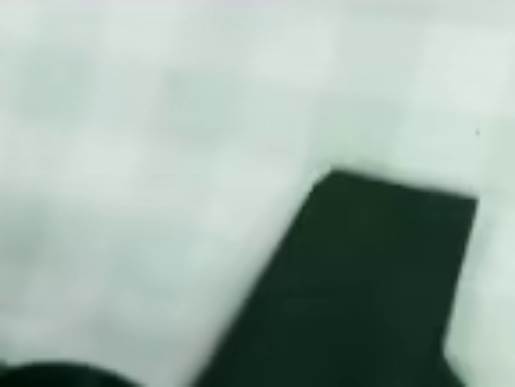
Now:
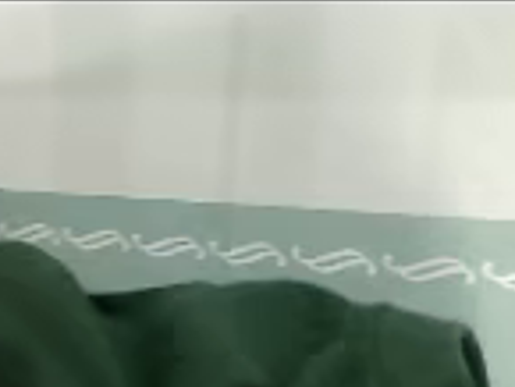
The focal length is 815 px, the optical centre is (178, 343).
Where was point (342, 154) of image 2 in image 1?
out of view
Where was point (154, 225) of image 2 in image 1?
out of view
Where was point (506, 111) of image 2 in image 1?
out of view
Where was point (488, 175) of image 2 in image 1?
out of view
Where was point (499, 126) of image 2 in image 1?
out of view
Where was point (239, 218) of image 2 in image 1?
out of view
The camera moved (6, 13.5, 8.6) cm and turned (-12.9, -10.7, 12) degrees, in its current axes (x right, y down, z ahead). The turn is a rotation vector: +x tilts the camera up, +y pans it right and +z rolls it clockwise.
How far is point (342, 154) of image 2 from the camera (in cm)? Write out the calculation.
Match in image 1: out of view, so can't triangulate
Estimated depth ≈ 29.3 cm
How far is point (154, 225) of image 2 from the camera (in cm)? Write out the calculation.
Match in image 1: out of view, so can't triangulate
Estimated depth ≈ 32.9 cm
